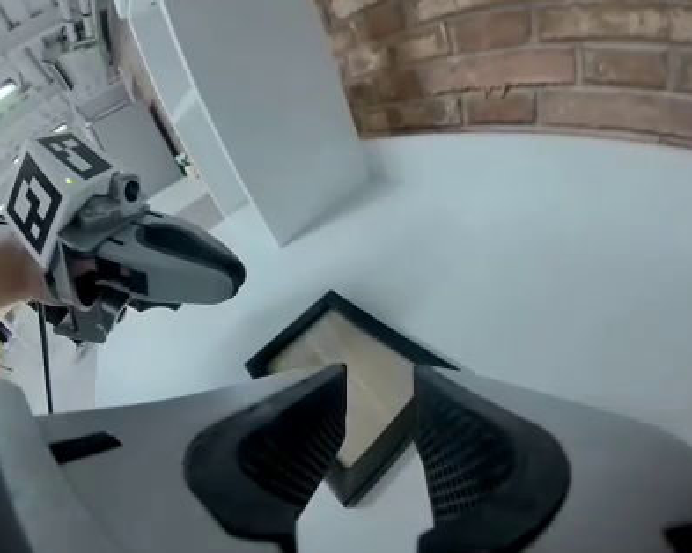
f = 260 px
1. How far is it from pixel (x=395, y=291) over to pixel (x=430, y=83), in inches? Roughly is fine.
Roughly 14 in.
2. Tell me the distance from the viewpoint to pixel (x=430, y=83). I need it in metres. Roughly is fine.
Roughly 0.36 m.
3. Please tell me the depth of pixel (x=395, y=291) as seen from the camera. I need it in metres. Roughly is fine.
Roughly 0.28 m.
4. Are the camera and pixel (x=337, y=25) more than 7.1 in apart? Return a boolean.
True
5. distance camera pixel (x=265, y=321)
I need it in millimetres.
Roughly 319 mm.
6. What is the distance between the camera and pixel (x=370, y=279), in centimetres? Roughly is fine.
Roughly 30 cm.
